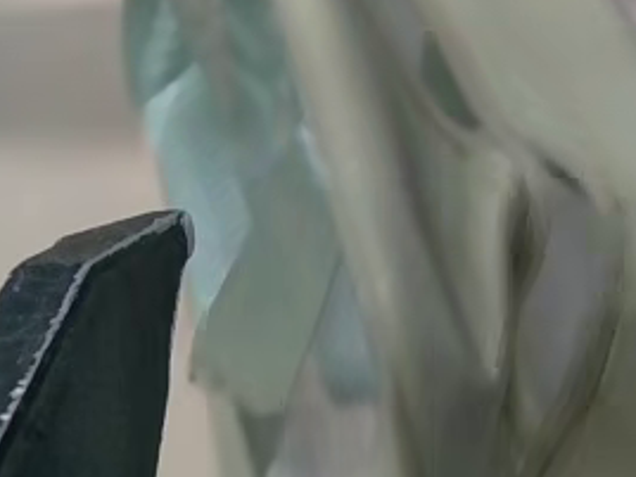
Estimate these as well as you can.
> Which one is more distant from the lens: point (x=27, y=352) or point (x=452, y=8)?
Point (x=452, y=8).
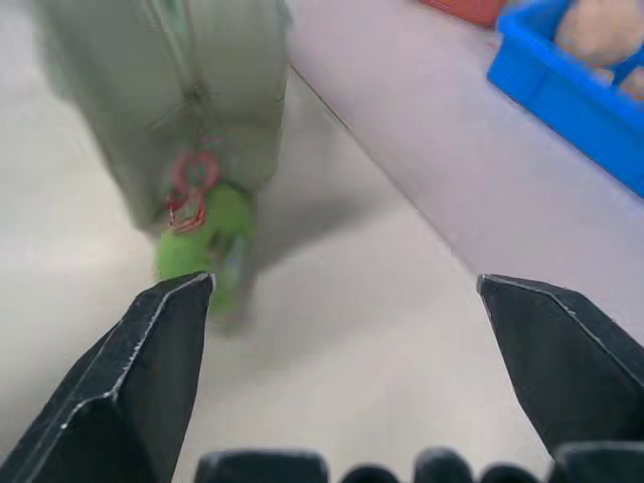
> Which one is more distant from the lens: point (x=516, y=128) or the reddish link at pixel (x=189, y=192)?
Point (x=516, y=128).
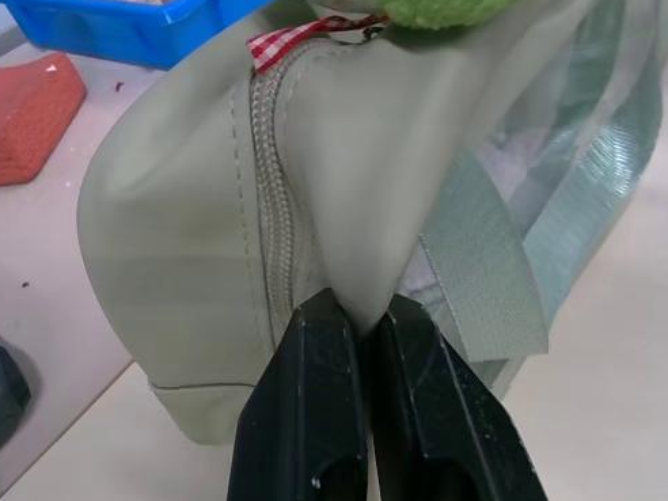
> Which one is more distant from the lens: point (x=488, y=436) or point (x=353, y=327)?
Point (x=353, y=327).
